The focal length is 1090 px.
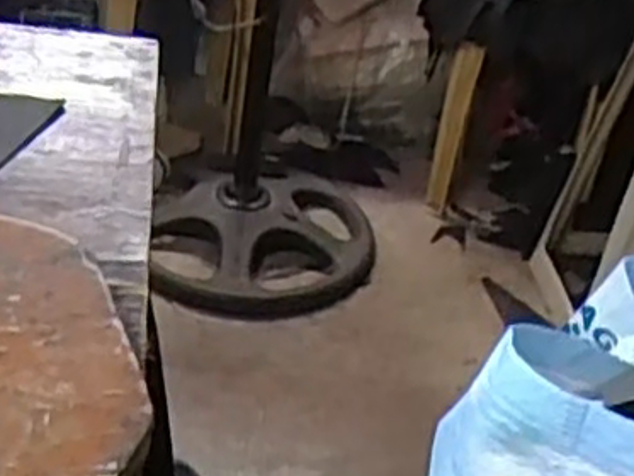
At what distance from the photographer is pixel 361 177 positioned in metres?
2.157

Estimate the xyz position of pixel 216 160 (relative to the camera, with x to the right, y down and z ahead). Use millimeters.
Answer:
(-192, -148, 2072)

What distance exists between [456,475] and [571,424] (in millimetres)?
84

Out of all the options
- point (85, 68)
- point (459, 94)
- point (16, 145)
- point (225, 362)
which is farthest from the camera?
point (459, 94)

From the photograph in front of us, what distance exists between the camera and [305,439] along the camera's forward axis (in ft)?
5.008

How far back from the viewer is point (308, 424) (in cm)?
155.3

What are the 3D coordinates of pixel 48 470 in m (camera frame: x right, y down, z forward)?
(-0.106, 0.092, 0.423)

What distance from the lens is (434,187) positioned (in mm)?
1990

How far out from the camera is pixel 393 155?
84.44 inches

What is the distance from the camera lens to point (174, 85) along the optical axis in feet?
7.549

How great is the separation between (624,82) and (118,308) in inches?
49.24

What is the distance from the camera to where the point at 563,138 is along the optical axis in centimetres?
203.3

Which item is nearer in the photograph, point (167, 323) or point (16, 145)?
point (16, 145)

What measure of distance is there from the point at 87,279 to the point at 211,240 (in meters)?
1.308

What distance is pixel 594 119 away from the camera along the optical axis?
5.749ft

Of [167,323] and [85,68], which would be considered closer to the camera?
[85,68]

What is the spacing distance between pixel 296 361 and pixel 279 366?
28mm

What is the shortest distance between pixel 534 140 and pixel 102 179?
149.3 centimetres

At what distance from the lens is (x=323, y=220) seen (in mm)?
1955

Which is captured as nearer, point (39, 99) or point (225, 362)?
point (39, 99)

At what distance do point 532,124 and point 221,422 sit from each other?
831mm

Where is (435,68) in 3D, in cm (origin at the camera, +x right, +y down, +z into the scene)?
(20.9, -30.2, 197.8)

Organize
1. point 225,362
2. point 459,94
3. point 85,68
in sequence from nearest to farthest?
point 85,68 → point 225,362 → point 459,94
